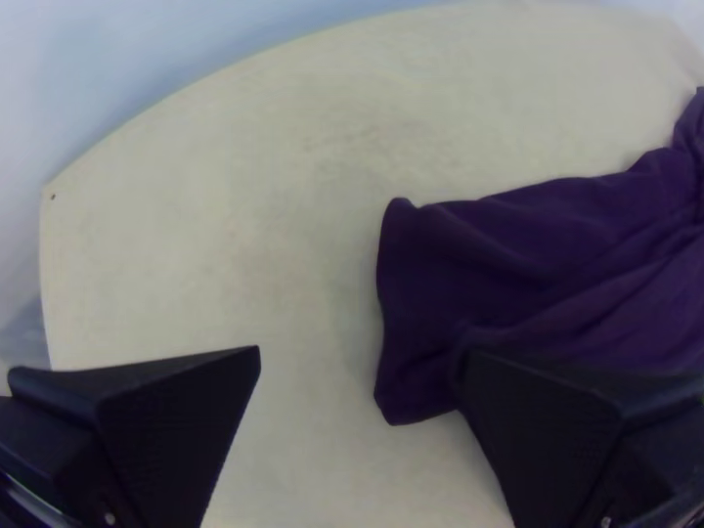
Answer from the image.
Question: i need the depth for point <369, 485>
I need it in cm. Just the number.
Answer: 16.4

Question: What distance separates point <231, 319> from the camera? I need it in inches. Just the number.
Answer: 7.8

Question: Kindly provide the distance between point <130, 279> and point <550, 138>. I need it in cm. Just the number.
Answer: 34.0

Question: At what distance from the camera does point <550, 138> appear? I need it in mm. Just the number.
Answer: 225

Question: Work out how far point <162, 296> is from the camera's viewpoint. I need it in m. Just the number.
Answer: 0.203

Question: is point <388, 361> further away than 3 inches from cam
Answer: Yes.

